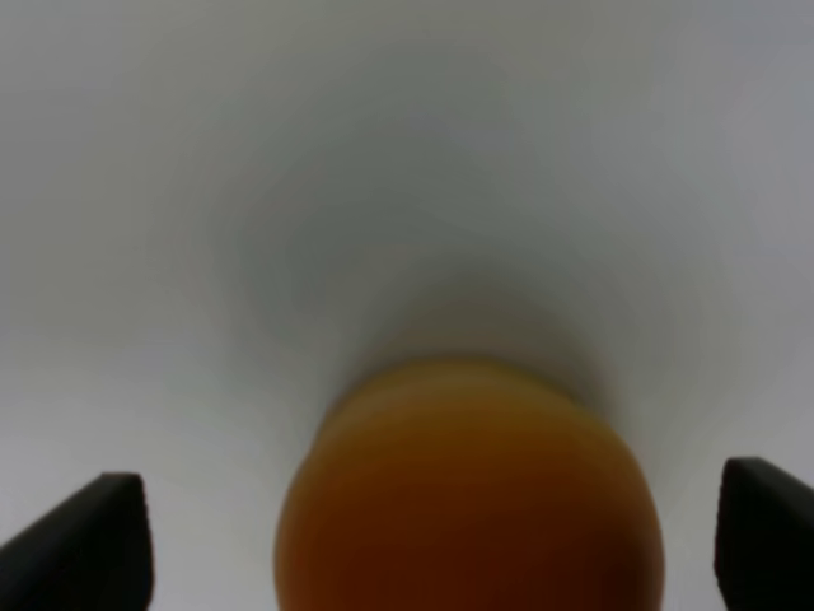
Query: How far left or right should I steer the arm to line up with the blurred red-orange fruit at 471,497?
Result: Right: 0.6 centimetres
